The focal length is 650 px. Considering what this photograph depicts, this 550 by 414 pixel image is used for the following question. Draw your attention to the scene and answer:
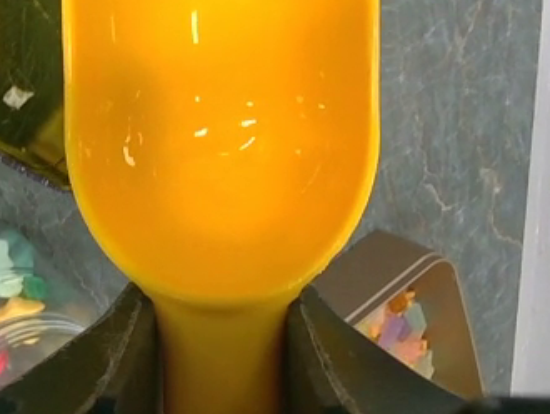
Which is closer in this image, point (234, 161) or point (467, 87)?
point (234, 161)

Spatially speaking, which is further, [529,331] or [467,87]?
[529,331]

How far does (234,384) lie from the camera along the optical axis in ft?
0.395

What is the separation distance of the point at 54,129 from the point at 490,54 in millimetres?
346

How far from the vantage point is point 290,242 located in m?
0.118

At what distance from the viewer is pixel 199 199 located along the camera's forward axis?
121mm

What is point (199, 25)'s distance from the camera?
126mm

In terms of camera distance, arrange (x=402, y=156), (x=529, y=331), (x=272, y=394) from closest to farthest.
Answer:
1. (x=272, y=394)
2. (x=402, y=156)
3. (x=529, y=331)

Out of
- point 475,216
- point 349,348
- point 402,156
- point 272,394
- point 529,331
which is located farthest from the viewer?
point 529,331

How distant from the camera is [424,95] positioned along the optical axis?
0.478m

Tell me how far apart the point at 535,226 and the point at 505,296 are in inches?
2.72

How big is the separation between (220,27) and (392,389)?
0.076 meters

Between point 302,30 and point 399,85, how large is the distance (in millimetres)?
348

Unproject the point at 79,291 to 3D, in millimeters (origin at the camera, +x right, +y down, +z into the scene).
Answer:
(-108, 47, 355)

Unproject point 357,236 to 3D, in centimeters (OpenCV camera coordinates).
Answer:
(5.9, 2.1, 47.4)

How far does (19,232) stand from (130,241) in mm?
217

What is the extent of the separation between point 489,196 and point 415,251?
0.140m

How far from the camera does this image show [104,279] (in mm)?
362

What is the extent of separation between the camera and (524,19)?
0.523 meters

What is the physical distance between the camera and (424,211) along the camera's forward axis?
510mm

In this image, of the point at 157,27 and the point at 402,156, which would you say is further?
the point at 402,156

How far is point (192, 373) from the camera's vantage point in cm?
12.0

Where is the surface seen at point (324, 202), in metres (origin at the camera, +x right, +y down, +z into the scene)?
(0.009, -0.001, 0.120)
